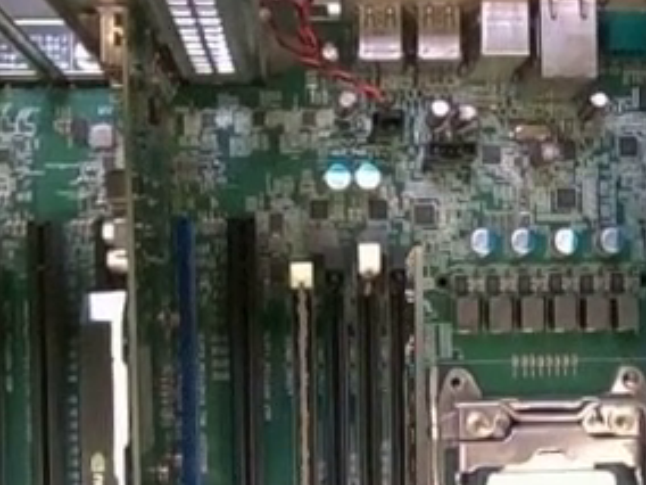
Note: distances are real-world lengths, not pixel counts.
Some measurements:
A straight line from point (467, 3) to point (258, 37) would be 6.6 centimeters long.
The range from the camera to point (444, 126) is 29.0 centimeters.
Looking through the camera, point (103, 94) is about 29.1 centimeters away.
The photo places point (467, 3) at a depth of 27.5 centimeters.
Measured from the camera, the closer of point (135, 151) and point (644, 467) is point (135, 151).
Looking through the camera, point (258, 37) is about 25.5 centimeters away.
